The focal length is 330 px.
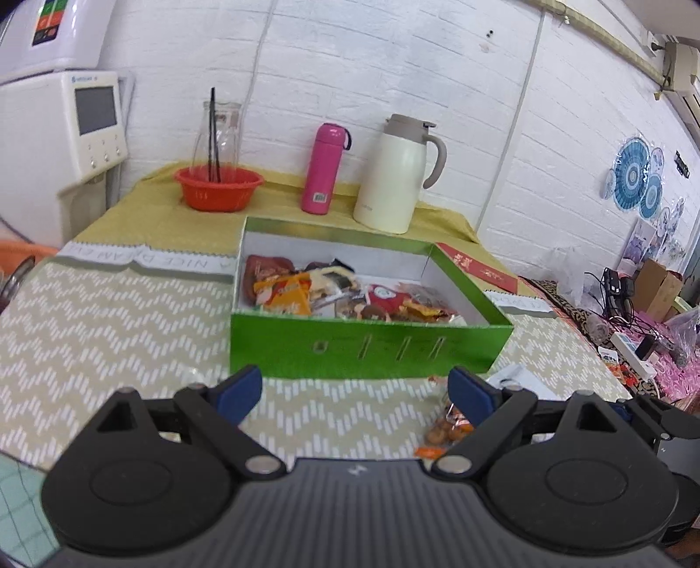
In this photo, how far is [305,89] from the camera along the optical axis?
23.94 inches

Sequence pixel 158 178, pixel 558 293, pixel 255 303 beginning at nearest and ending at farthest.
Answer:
pixel 255 303, pixel 158 178, pixel 558 293

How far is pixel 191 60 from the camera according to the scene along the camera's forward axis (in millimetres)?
506

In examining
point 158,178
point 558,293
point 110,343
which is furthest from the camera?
point 558,293

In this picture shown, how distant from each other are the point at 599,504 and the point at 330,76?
77.0cm

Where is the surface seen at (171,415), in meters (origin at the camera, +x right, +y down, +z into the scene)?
(-0.059, 0.039, 0.084)

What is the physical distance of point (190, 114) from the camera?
57.3 cm

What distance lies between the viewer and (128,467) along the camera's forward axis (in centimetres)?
4.8

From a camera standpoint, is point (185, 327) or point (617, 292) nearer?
point (185, 327)

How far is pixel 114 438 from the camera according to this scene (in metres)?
0.055

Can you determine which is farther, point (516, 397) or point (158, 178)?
point (158, 178)

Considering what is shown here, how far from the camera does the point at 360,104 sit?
650mm

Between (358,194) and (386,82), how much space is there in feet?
0.913

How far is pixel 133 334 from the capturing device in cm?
25.4

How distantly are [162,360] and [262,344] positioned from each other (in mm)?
98

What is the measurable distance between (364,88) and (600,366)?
73.1 centimetres

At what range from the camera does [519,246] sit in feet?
3.128

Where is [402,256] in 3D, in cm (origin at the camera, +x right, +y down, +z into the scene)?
(6.2, -5.1, 47.7)

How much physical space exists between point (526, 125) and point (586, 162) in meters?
0.309

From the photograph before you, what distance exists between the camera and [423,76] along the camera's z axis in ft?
2.089

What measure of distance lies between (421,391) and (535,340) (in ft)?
0.832

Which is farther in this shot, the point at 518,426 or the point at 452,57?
the point at 452,57

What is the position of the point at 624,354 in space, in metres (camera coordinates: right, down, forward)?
(0.737, 0.179, 0.679)
